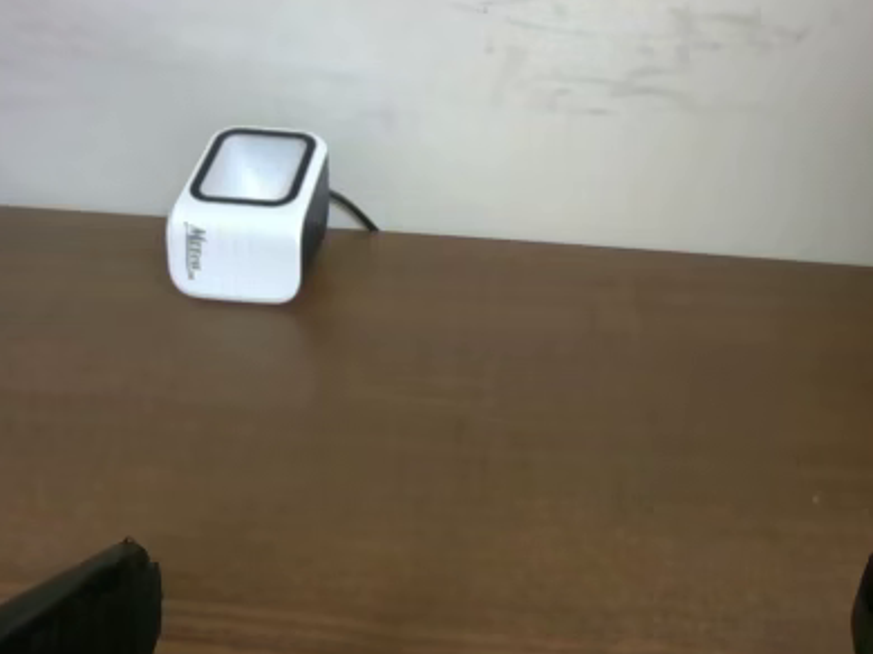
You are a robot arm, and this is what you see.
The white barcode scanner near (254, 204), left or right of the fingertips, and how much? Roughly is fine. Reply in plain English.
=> My estimate is 7 inches left.
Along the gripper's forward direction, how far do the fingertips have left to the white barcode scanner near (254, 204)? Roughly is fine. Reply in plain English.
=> Roughly 16 inches ahead of the tips.
